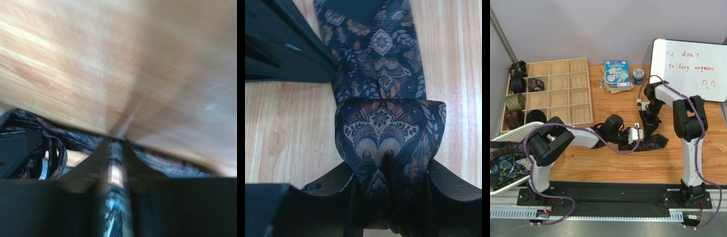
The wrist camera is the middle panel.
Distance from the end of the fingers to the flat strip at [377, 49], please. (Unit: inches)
About 3 in
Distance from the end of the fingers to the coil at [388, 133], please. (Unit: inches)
About 2 in
